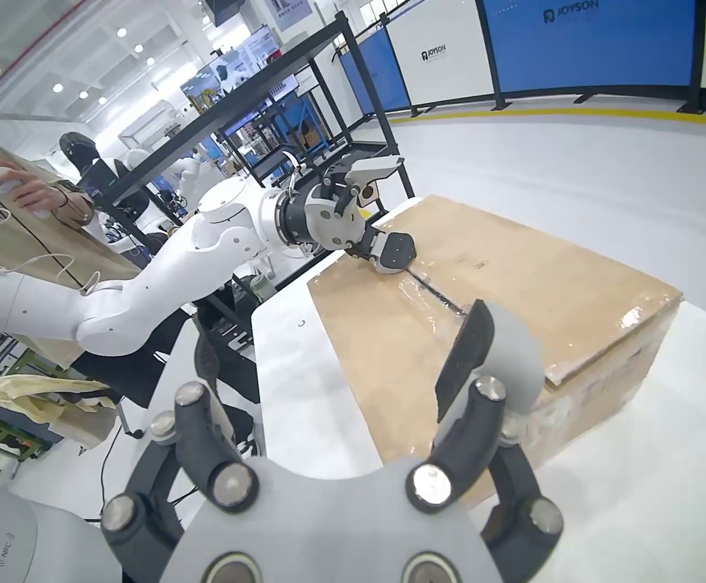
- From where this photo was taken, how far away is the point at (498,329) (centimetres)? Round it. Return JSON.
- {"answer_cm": 8}
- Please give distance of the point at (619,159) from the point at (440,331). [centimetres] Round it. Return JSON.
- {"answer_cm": 194}
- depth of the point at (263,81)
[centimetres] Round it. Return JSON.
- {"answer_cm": 64}
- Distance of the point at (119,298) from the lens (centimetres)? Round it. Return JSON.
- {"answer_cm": 40}
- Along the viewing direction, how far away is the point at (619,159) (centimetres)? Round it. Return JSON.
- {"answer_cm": 131}
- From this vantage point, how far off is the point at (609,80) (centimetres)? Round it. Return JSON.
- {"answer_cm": 158}
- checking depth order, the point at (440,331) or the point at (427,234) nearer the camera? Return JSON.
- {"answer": "point at (440,331)"}
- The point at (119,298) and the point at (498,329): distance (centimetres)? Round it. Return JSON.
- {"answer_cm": 51}
